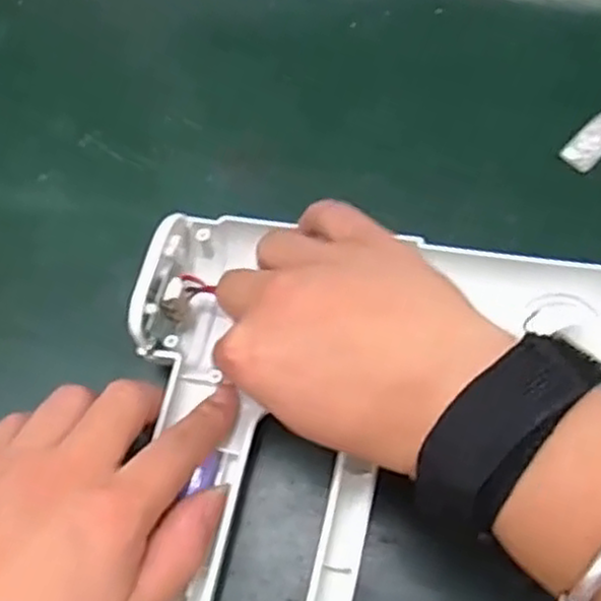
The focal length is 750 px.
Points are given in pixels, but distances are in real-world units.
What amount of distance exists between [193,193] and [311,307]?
149 mm

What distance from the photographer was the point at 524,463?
0.199 metres

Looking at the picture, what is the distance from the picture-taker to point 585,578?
19.2cm

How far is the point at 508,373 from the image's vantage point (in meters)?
0.204

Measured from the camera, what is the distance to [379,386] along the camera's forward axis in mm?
224

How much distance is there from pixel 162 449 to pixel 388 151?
0.632ft

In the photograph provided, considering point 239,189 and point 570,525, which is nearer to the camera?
point 570,525

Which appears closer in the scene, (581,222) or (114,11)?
(581,222)

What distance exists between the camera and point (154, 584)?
0.246m

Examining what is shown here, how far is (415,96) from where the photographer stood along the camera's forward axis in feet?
1.259

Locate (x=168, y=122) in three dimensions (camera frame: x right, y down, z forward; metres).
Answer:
(-0.066, -0.089, 0.379)

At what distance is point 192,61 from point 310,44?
6.1 cm

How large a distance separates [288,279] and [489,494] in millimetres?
93

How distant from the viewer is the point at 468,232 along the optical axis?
0.348m

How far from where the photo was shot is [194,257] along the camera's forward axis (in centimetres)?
33.1

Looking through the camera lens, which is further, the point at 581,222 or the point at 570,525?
the point at 581,222

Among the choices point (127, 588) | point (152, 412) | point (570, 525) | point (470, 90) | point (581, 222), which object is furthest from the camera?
point (470, 90)

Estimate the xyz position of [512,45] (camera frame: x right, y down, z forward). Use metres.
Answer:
(0.108, -0.130, 0.386)

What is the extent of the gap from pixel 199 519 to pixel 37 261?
0.520 feet

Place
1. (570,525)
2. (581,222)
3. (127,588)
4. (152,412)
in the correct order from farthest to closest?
(581,222) → (152,412) → (127,588) → (570,525)

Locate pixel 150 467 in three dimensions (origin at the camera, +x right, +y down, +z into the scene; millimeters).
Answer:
(-51, 57, 254)

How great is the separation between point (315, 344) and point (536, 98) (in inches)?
8.39

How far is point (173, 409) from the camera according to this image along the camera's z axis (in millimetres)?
291
